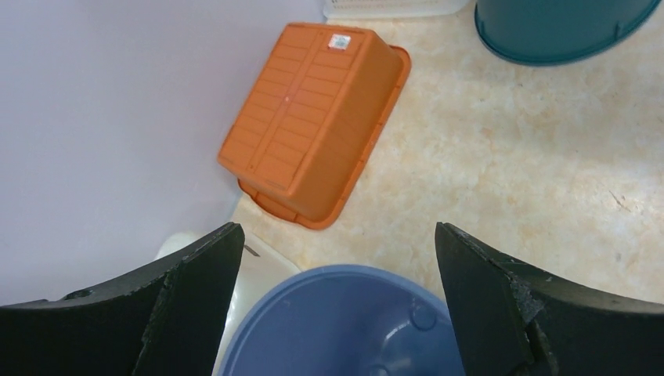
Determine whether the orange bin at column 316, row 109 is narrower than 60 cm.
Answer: Yes
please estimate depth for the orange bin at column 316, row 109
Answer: 56.1 cm
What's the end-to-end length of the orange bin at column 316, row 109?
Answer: 38.0 cm
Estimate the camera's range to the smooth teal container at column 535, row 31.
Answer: 46.1 cm
